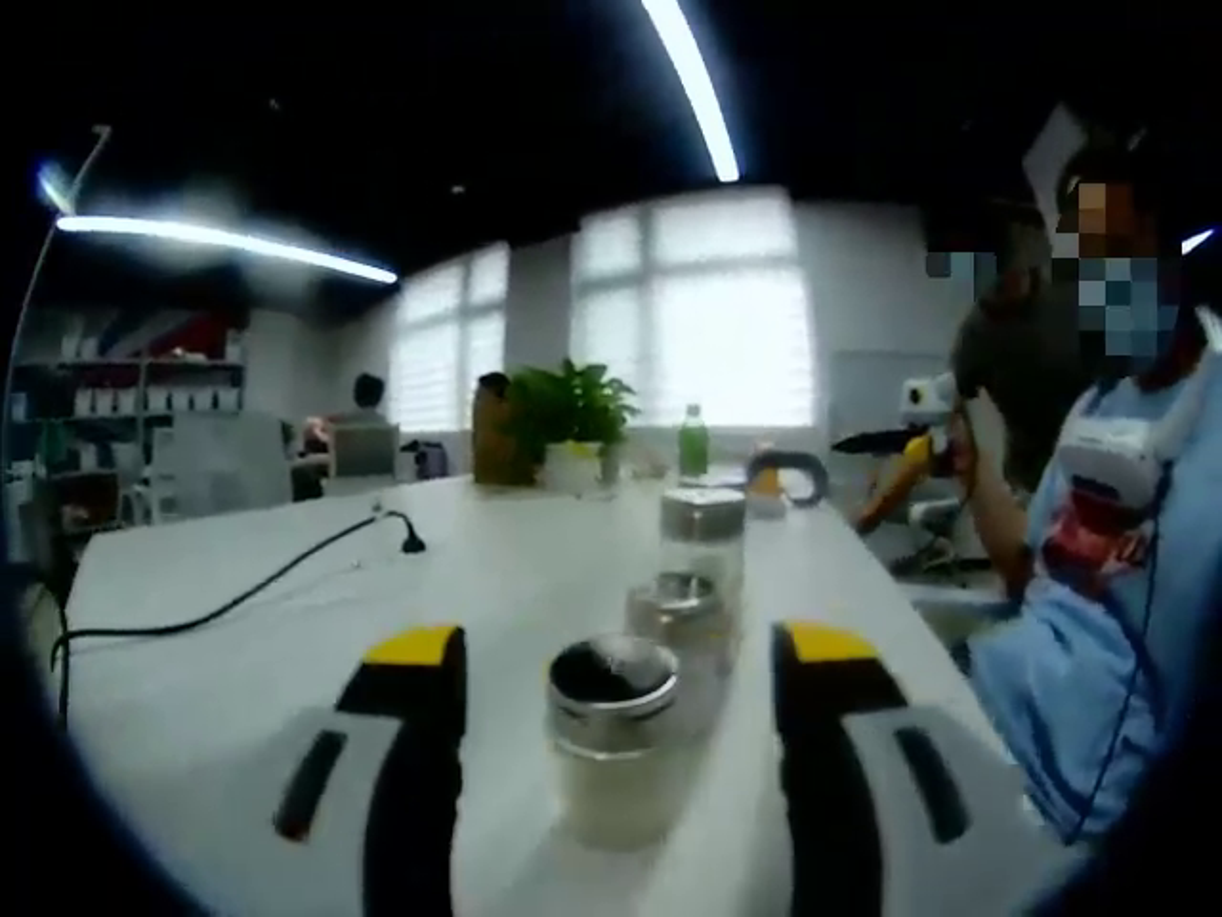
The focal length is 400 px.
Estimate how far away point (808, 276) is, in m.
2.29
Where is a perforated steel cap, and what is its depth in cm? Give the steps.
Location: (697, 514)
Edges: (661, 514), (745, 514)
Span in the image = 745 - 661 = 84 px
True span: about 5.3 cm
Depth = focal length * true span / span in the image = 400 * 5.3 / 84 = 25.2 cm
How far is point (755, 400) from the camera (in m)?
2.49
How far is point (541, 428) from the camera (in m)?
1.08
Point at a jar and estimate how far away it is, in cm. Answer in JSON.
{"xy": [613, 686], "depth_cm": 10.3}
